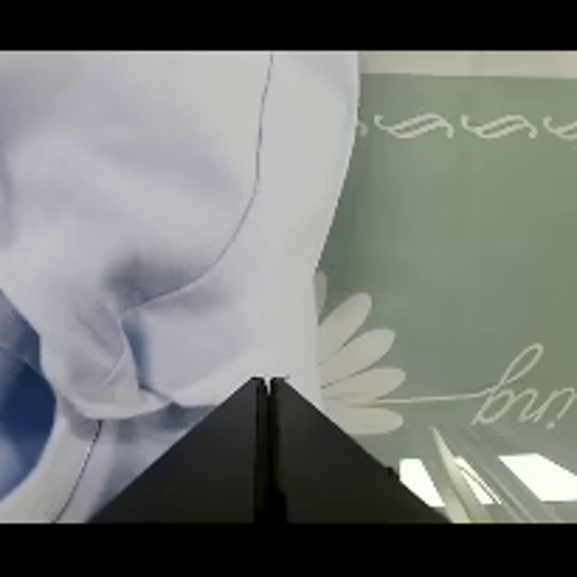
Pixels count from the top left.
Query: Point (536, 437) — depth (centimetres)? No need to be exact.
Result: 31 centimetres
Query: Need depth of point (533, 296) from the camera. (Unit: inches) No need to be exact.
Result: 11 inches
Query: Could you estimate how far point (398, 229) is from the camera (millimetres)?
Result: 271 millimetres
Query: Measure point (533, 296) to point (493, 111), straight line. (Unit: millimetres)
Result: 81 millimetres
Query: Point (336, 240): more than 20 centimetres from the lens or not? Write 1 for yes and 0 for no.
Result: 1
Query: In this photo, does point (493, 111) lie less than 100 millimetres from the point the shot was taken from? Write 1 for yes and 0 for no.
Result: 0
